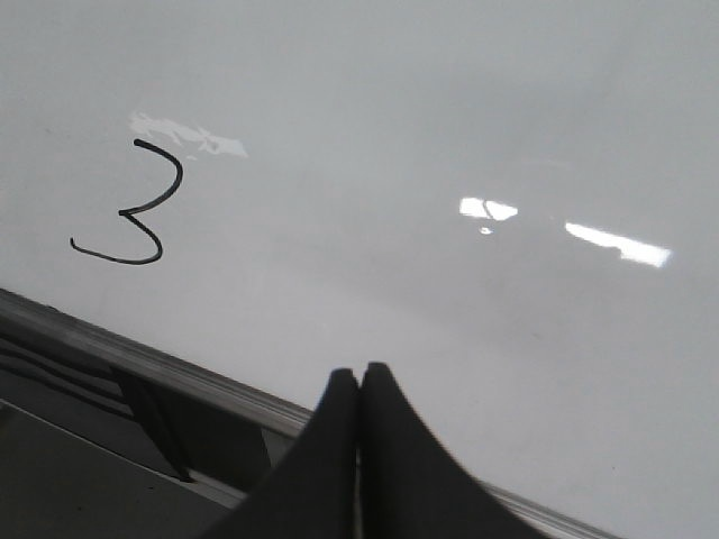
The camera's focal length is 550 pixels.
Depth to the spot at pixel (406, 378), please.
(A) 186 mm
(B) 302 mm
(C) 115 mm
(B)
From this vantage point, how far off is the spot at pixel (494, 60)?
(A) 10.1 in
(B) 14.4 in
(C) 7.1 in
(A)
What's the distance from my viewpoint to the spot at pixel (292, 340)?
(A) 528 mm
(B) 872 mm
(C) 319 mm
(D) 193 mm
(C)
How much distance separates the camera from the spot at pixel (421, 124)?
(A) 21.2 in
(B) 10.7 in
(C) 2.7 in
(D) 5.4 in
(B)
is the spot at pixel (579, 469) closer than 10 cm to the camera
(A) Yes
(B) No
(B)
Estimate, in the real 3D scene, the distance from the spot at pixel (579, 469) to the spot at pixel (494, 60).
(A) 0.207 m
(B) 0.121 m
(A)
